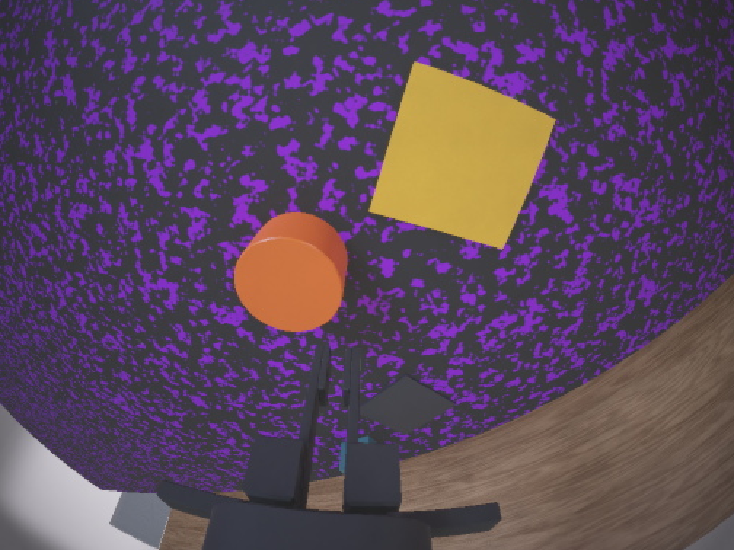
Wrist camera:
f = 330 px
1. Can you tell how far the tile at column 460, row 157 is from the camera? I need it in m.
0.160 m.
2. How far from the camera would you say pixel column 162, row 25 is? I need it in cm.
12.0 cm.
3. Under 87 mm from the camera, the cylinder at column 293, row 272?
Nope.
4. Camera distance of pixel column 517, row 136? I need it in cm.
15.2 cm.
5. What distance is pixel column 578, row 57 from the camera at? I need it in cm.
12.7 cm.
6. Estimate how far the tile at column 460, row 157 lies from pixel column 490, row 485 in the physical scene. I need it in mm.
535 mm.
